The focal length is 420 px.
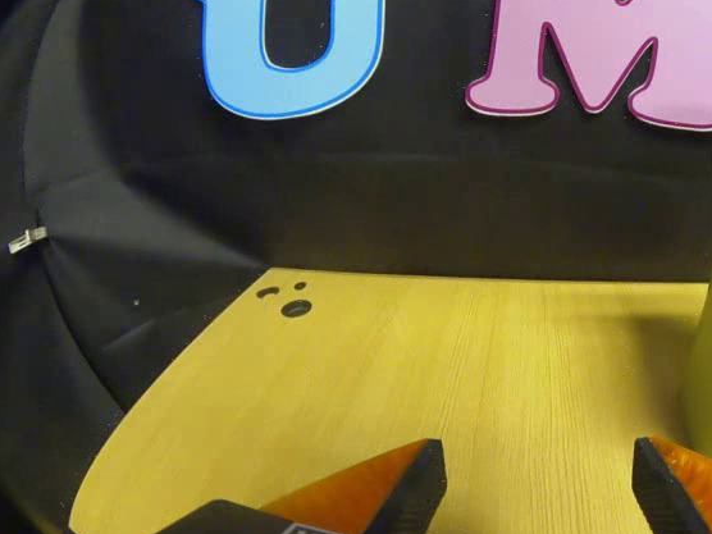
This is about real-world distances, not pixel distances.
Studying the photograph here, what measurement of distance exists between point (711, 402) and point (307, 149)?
0.623 metres

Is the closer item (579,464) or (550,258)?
(579,464)

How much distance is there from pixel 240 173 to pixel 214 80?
18.2 cm

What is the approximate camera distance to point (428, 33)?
0.417 meters

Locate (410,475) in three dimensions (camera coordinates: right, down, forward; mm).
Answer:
(11, 78, 121)

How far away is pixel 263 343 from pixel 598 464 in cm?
50.5

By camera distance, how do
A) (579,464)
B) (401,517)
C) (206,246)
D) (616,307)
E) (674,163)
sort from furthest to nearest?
1. (206,246)
2. (616,307)
3. (674,163)
4. (579,464)
5. (401,517)

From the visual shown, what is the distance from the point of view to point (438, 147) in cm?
51.7

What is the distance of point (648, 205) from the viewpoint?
44.7cm

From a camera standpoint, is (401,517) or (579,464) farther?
(579,464)

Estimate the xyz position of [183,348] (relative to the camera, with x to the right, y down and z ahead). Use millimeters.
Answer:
(-319, 153, 669)

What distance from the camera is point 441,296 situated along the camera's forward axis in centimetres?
67.2

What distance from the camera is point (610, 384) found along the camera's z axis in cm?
40.3

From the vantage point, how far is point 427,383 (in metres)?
0.492

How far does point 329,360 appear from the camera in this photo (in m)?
0.571

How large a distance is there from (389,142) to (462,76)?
0.469 ft

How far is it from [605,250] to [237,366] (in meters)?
0.594

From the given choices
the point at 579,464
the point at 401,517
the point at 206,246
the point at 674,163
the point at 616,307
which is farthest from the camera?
the point at 206,246

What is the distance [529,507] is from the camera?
0.294m

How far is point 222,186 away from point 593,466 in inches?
27.87

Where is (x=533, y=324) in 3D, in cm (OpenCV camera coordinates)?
(25.6, 9.8, 55.2)

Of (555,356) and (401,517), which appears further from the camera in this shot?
(555,356)

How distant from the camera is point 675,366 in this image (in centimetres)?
39.1
